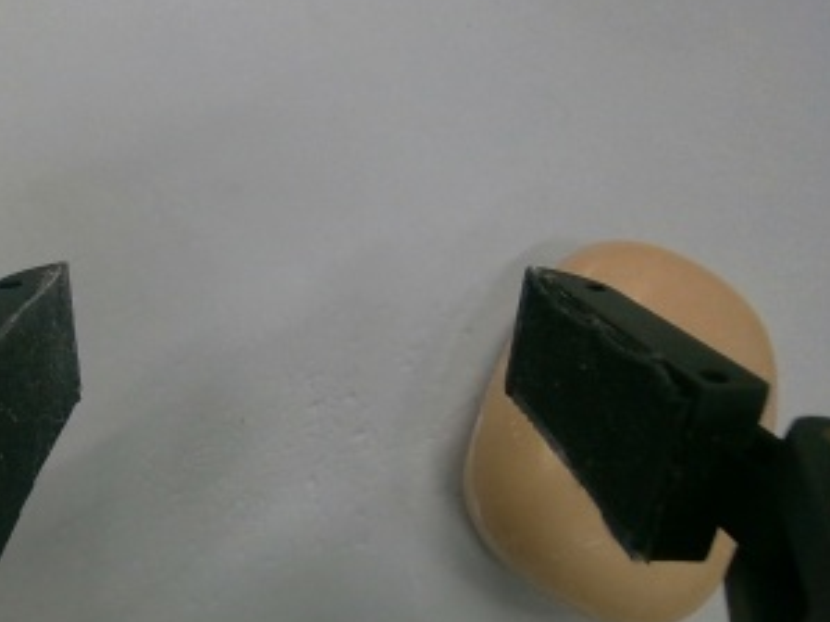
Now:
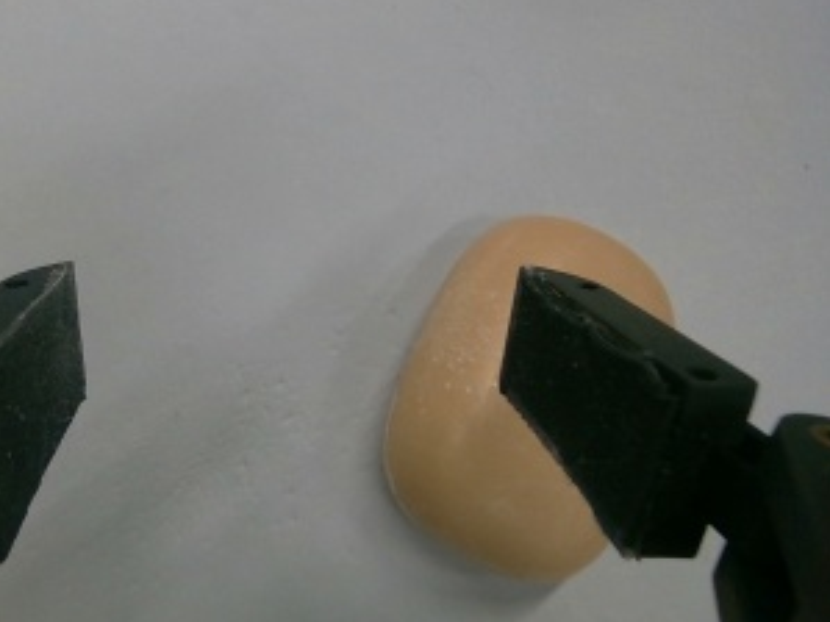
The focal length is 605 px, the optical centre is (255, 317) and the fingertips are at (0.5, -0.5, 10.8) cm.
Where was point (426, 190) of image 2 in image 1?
[499, 209]
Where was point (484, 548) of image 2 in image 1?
[579, 589]
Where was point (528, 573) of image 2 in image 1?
[625, 620]
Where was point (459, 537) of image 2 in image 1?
[552, 575]
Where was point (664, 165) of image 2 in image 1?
[744, 200]
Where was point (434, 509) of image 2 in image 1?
[525, 542]
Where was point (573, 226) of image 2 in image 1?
[660, 254]
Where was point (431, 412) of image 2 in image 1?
[522, 437]
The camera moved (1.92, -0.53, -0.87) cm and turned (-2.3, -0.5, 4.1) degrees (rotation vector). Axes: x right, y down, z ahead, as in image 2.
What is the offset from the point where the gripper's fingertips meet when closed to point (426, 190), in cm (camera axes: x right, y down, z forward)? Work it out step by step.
Same point in image 1: (499, 209)
Lens distortion: small
Corrected for the turn = (499, 209) rotated by (2.3, 0.5, -4.1) degrees = (498, 166)
Shift in x = 498 - 426 = 72 px
Pixels from centre = 498 - 255 = 243 px
Depth = (focal length * move right - pixels from centre * move ahead) / shift = (605 * 1.92 - 243 * (-0.87)) / 72 = (1161.6 - (-211.41)) / 72 = 1373.01 / 72 = 19.1 cm
Right of the camera = (x - centre x) * depth / focal length = (426 - 255) * 19.1 / 605 = 5.4 cm
Down from the camera = (y - centre y) * depth / focal length = (190 - 317) * 19.1 / 605 = -4.0 cm
Offset = (right, down, depth) - fingertips = (5.4, -4.0, 19.1) - (0.5, -0.5, 10.8) = (4.9, -3.5, 8.3) cm
Between the fingers? no
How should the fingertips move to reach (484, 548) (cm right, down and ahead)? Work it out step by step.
Same point in image 1: (579, 589)
Lens distortion: small
Corrected for the turn = (579, 589) rotated by (2.3, 0.5, -4.1) degrees = (598, 538)
Shift in x = 598 - 484 = 114 px
Pixels from centre = 598 - 255 = 343 px
Depth = (focal length * move right - pixels from centre * move ahead) / shift = (605 * 1.92 - 343 * (-0.87)) / 114 = (1161.6 - (-298.41)) / 114 = 1460.01 / 114 = 12.8 cm
Right of the camera = (x - centre x) * depth / focal length = (484 - 255) * 12.8 / 605 = 4.8 cm
Down from the camera = (y - centre y) * depth / focal length = (548 - 317) * 12.8 / 605 = 4.9 cm
Offset = (right, down, depth) - fingertips = (4.8, 4.9, 12.8) - (0.5, -0.5, 10.8) = (4.3, 5.4, 2.0) cm
Between the fingers? no
